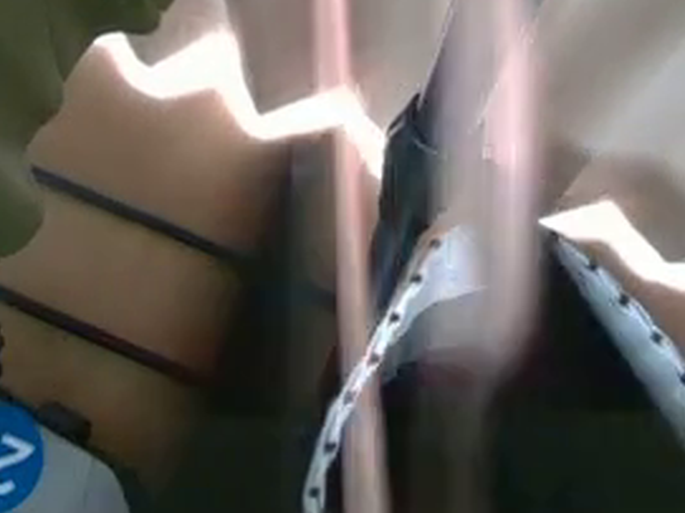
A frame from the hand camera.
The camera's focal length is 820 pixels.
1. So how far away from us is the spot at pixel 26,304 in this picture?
101.0 centimetres, roughly.
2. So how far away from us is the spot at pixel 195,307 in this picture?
101.6 centimetres, roughly.
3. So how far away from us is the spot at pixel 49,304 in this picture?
101.0 centimetres, roughly.
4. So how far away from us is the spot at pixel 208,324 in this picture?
101.6 centimetres, roughly.
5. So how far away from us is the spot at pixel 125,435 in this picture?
99.7 centimetres, roughly.
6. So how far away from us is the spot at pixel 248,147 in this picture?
103.8 centimetres, roughly.
